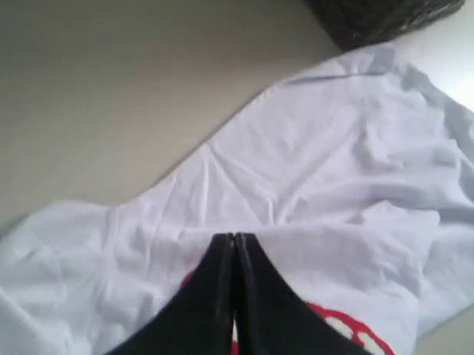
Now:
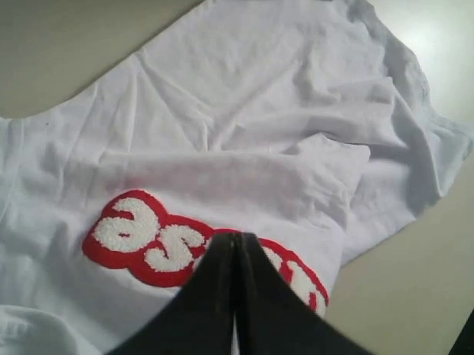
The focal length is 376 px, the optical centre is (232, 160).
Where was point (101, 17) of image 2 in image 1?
[178, 116]
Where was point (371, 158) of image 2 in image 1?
[442, 223]
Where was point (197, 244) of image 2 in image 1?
hidden
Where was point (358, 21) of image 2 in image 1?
[413, 90]
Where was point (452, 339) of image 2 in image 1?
out of view
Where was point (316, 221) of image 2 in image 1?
[388, 290]
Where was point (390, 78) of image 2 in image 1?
[454, 140]
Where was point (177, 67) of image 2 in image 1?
[242, 150]
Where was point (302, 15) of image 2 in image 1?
[354, 91]
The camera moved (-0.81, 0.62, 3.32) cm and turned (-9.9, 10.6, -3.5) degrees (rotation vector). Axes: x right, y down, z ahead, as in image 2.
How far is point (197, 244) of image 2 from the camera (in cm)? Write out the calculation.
Match in image 1: hidden, so can't triangulate
Depth by eye ≈ 29.3 cm
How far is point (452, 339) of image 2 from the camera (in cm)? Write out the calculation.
Match in image 1: out of view, so can't triangulate
Depth by eye ≈ 42.0 cm
